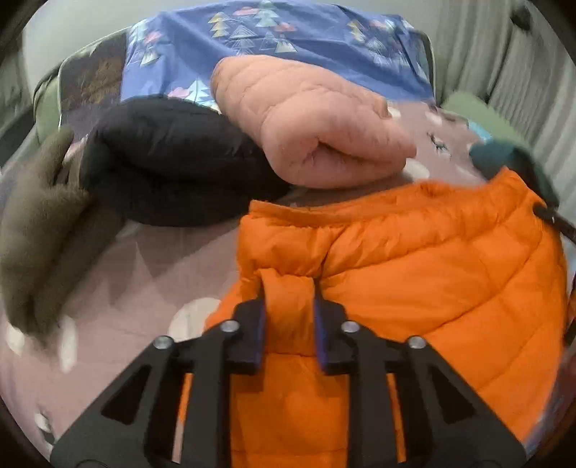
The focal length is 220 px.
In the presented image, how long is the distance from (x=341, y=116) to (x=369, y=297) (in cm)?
15.0

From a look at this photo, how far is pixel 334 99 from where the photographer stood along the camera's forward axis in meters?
0.178

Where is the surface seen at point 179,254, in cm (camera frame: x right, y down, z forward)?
(-10.5, 2.6, 19.4)

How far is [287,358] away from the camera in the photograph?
108mm

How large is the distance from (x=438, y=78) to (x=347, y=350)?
1451 millimetres

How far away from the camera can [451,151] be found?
0.483 m

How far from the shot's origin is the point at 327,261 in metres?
0.141

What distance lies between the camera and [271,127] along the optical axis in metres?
0.172

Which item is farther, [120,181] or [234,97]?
[234,97]

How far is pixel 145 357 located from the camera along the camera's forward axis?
2.14 inches

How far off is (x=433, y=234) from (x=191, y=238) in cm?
22.3

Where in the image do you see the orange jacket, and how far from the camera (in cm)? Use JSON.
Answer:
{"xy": [414, 252], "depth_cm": 15.1}

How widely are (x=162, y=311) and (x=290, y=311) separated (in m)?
0.125

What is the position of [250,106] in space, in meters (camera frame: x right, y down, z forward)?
(-0.038, -0.122, 0.195)

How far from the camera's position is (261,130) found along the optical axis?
183 millimetres

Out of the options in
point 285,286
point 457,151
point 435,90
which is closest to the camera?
point 285,286

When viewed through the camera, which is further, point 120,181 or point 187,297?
point 187,297

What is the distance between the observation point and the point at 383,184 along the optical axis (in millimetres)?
277
